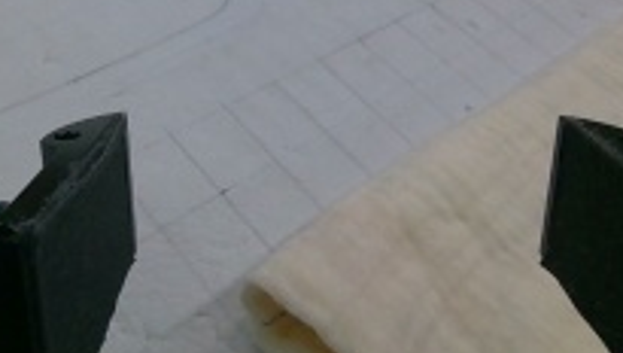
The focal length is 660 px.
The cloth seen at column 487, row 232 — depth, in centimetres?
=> ~16.7 centimetres
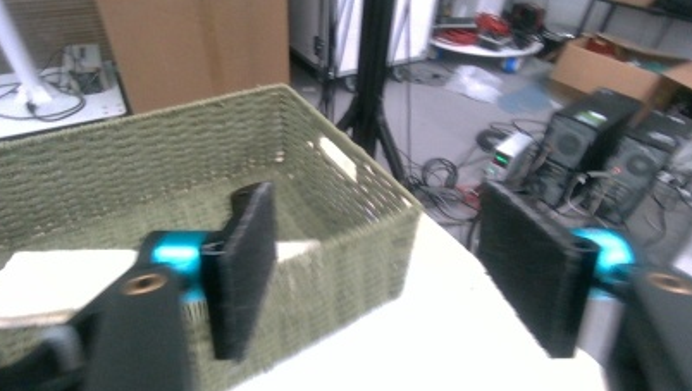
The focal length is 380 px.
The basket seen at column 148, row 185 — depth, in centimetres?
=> ~43.7 centimetres
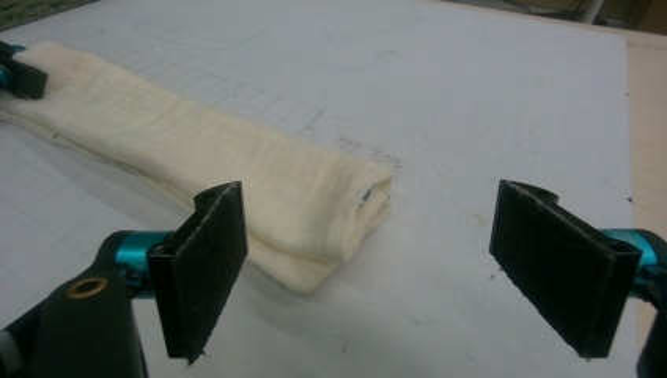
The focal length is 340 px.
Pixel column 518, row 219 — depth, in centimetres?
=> ~9.0 centimetres
